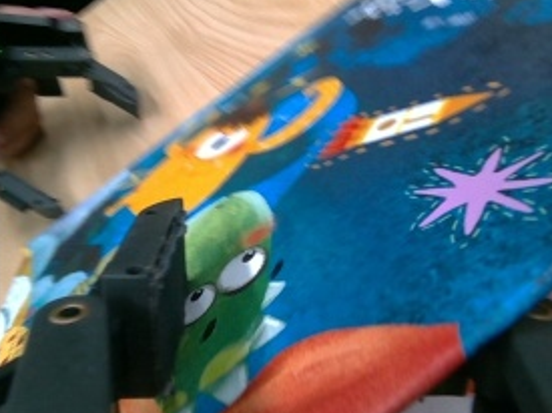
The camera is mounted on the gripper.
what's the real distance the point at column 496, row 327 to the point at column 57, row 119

14.0 in

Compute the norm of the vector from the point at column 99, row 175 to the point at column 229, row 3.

6.9 in

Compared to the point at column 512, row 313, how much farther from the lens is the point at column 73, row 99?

11.1 in

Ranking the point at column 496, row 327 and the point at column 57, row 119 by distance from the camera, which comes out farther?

the point at column 57, row 119

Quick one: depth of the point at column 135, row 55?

13.9 in

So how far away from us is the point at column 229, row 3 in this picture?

13.4 in

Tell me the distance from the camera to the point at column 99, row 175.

10.6 in

